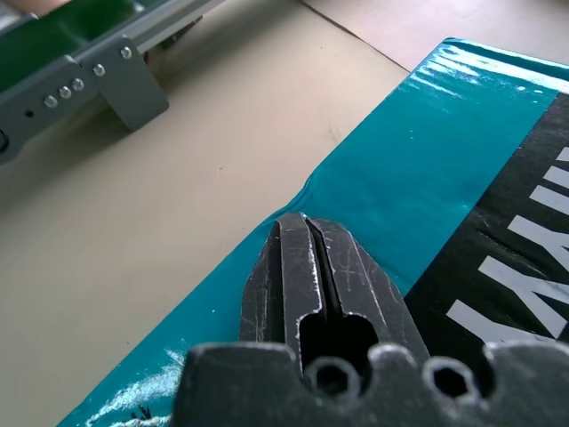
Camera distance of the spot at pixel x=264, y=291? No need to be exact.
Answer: ~7 centimetres
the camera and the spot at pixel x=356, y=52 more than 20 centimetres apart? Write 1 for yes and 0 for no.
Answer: 1
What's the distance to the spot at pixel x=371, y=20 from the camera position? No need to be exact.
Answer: ~29 centimetres
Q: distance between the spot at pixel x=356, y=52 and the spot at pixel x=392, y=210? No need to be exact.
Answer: ~20 centimetres
